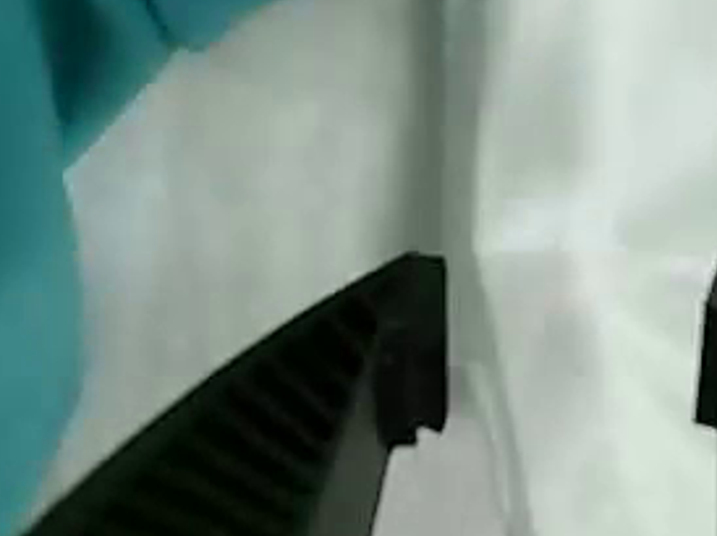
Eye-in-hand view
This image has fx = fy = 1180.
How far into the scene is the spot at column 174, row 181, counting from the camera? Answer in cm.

16.2

